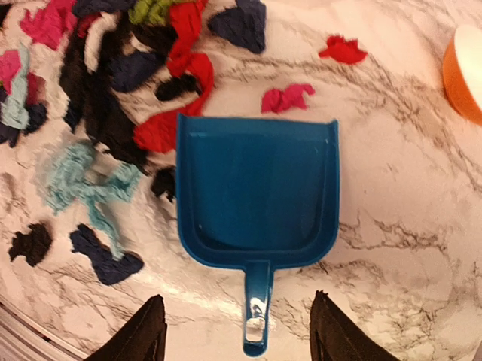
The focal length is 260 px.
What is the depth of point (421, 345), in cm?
18.8
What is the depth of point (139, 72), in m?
0.191
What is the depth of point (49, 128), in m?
0.202
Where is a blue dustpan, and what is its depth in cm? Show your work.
Pixel: (256, 189)
Opposite edges: (178, 236), (337, 236)
Span in pixels = 337 - 178 = 159 px
Actual span ≈ 11.6 cm
Distance = focal length · actual span / span in pixels = 260 · 11.6 / 159 = 19.0 cm
